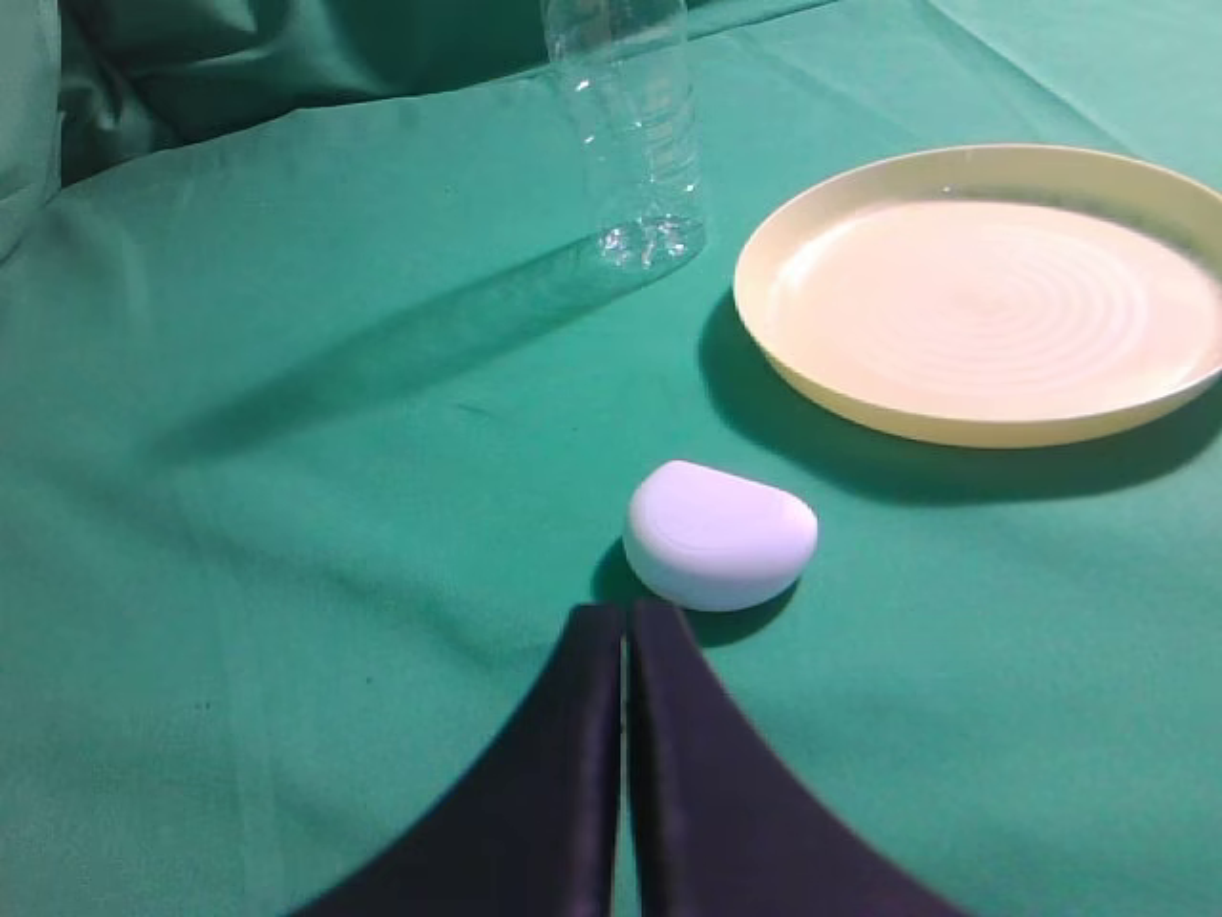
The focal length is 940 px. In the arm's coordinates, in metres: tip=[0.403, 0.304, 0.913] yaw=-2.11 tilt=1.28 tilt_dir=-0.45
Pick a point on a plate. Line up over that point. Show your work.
Plate: pixel (1003, 295)
Spot straight below the gripper: below the picture
Gap right in the picture: about 0.119 m
Gap up in the picture: about 0.246 m
Picture right, in the arm's axes = (cos(yaw), sin(yaw)) = (cos(-2.11), sin(-2.11)) = (-0.513, -0.858)
Picture up, in the arm's axes = (-sin(yaw), cos(yaw)) = (0.858, -0.513)
Move = gap right * picture right + gap up * picture up = 0.119 * (-0.513, -0.858) + 0.246 * (0.858, -0.513) = (0.150, -0.228) m
New position = tip + move = (0.403, 0.304) + (0.150, -0.228) = (0.553, 0.076) m
Distance to move = sqrt(0.150^2 + (-0.228)^2) = 0.273 m
Lined up already (within 0.02 m)? 0.273 >= 0.02, so no
